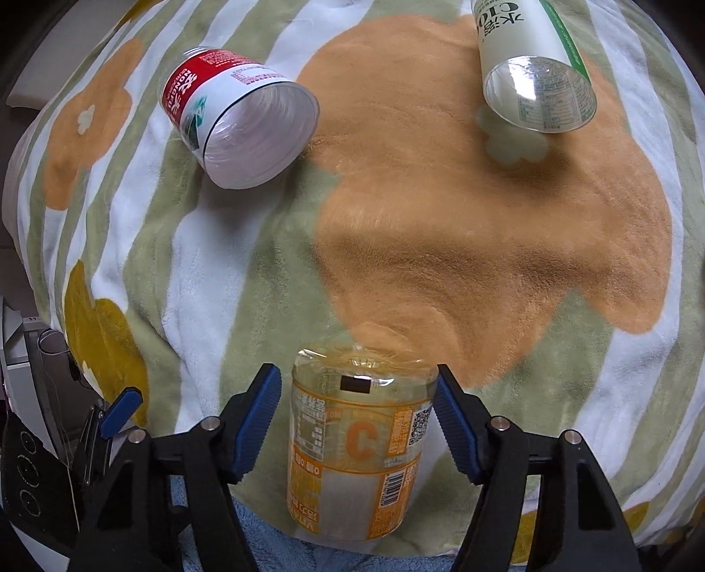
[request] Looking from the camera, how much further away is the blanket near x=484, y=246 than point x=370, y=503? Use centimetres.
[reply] approximately 2.8 cm
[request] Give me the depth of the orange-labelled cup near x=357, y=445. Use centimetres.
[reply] approximately 8.6 cm
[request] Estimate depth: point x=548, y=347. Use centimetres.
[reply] approximately 10.5 cm
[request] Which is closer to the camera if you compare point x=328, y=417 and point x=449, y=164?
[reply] point x=328, y=417
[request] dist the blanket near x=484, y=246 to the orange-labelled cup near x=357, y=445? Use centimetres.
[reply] approximately 10.1 cm
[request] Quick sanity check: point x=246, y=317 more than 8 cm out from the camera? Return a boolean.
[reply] true
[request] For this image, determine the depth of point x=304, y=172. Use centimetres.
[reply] approximately 13.4 cm
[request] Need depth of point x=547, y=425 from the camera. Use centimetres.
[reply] approximately 10.3 cm
